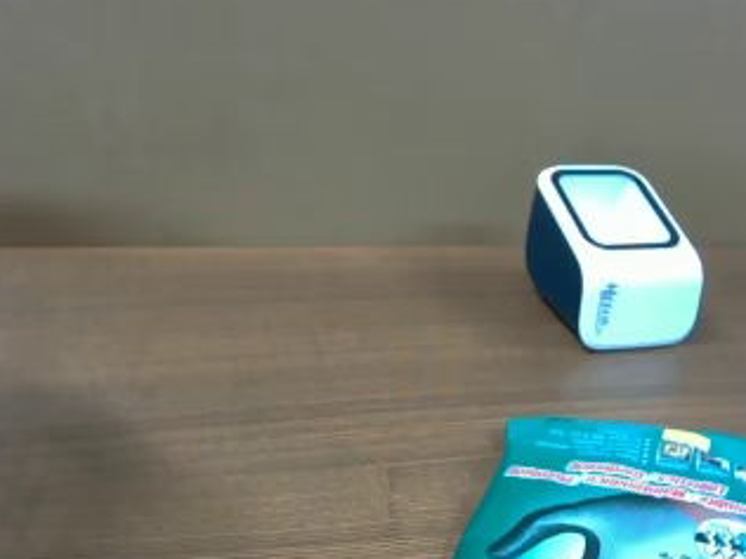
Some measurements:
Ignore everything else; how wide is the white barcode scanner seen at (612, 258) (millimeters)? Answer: about 114 millimetres
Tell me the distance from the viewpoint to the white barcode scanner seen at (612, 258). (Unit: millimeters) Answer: about 479 millimetres
